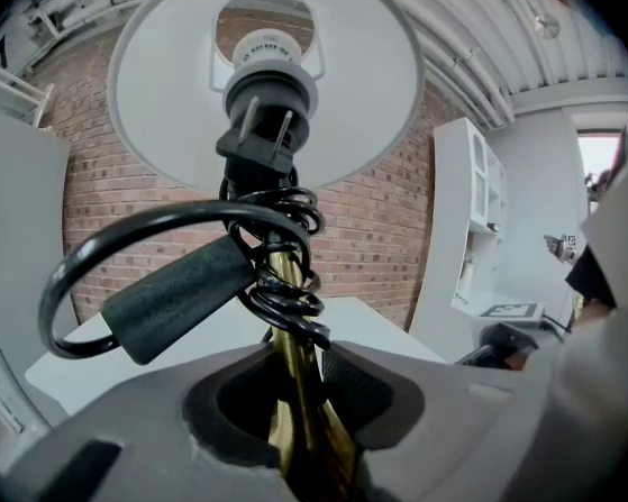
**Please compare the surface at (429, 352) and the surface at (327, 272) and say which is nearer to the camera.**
The surface at (429, 352) is nearer.

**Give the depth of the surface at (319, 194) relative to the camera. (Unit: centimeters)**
About 80.7 centimeters from the camera.

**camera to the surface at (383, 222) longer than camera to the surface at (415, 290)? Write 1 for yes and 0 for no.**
0

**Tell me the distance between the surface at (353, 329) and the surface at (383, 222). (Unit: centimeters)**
My estimate is 64.2 centimeters.

